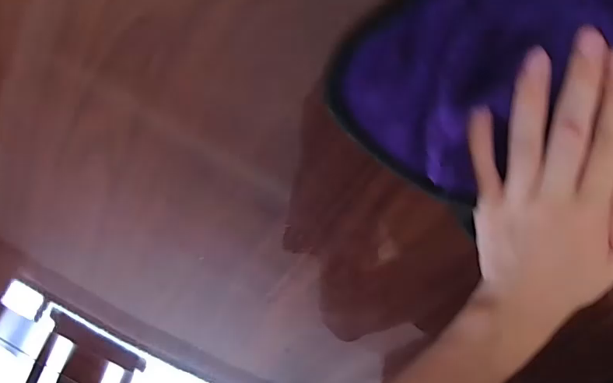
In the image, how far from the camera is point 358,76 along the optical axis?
0.243 metres

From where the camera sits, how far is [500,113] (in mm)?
234

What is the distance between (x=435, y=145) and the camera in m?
0.245

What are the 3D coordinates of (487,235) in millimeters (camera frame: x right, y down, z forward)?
(106, 24, 267)

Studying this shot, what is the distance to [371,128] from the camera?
0.846 ft

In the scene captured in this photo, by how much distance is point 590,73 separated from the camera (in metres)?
0.203

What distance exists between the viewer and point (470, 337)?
0.278 meters

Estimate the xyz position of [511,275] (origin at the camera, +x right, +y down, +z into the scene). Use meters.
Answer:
(0.119, 0.046, 0.258)

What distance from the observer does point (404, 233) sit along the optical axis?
0.992 ft

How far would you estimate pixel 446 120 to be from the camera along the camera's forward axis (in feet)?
0.737

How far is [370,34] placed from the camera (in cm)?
23.0
